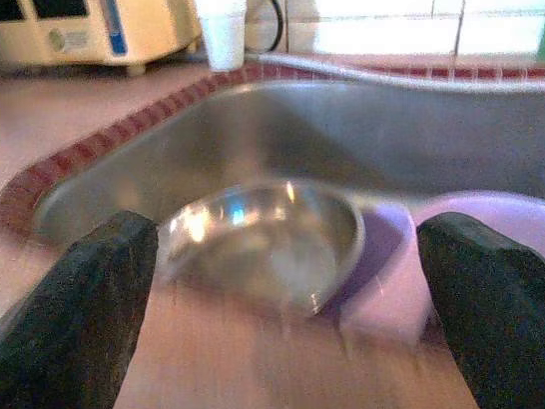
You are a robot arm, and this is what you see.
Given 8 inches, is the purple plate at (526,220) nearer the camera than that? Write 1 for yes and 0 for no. 0
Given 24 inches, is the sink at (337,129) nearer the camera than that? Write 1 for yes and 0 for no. 1
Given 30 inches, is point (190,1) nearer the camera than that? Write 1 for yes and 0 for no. 1
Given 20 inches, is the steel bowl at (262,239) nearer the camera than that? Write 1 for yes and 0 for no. 1
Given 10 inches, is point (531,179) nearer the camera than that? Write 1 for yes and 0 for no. 0
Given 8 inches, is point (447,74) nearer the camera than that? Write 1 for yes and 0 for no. 0
